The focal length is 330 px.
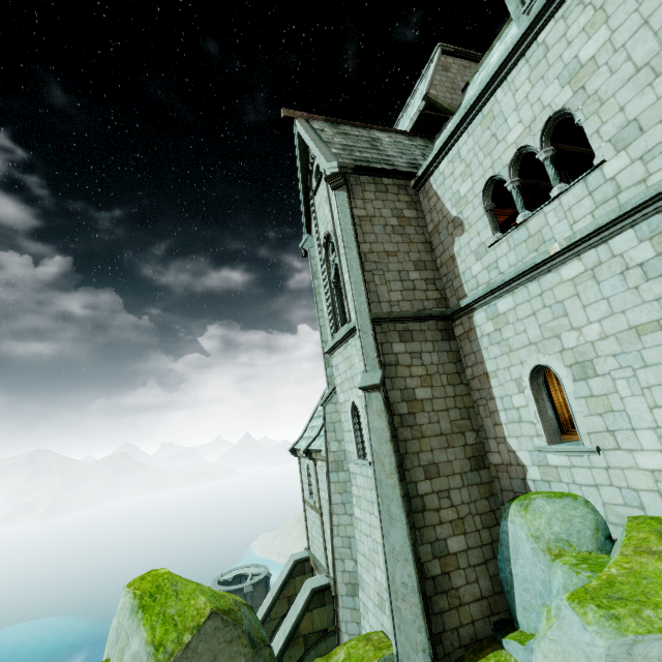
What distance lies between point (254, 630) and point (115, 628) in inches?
88.4

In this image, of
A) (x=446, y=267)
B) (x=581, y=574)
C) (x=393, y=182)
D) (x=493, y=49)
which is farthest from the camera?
(x=493, y=49)

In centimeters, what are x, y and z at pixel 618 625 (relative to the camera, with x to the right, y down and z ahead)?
(352, 360, 405)

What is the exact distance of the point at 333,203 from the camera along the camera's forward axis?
1214cm

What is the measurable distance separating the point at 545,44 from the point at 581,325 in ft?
21.1

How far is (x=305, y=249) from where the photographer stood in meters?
15.1

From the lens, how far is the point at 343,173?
11391 millimetres

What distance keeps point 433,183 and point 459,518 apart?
10.5m

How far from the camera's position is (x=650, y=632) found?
12.7ft

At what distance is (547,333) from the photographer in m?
7.81

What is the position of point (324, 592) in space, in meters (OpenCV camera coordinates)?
(-0.30, 11.79, 14.95)

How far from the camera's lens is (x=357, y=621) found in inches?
430

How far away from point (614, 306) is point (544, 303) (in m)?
1.49

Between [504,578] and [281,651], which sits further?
[281,651]

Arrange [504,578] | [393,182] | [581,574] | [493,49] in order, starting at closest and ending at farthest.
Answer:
[581,574]
[504,578]
[393,182]
[493,49]

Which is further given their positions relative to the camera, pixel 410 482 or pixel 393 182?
pixel 393 182

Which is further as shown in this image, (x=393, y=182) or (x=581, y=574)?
(x=393, y=182)

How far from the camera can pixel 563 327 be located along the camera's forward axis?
24.4ft

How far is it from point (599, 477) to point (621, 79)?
778 centimetres

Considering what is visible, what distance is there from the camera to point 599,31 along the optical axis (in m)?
6.49

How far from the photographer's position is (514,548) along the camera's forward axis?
7.75 m

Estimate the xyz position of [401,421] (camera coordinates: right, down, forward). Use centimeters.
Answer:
(200, 256, 935)

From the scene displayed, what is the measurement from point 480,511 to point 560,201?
8103 millimetres
